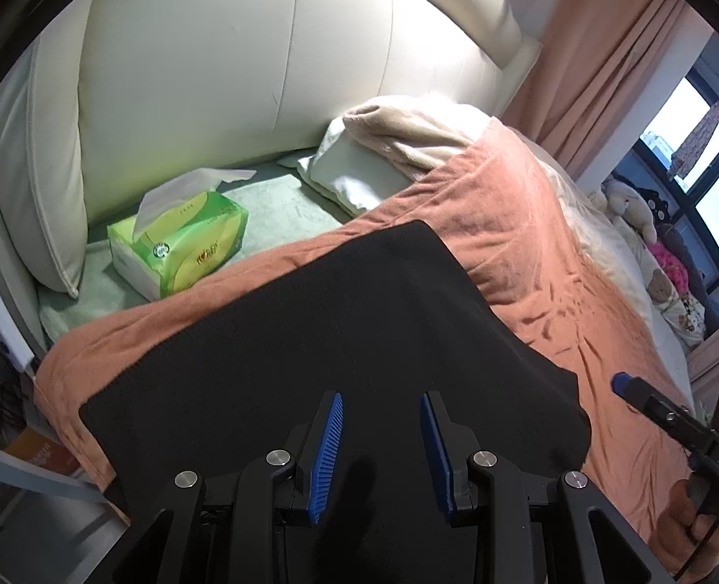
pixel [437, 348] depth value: 8.3in
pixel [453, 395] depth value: 7.5in
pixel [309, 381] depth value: 6.6in
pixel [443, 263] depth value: 10.7in
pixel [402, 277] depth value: 9.6in
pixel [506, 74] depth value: 40.8in
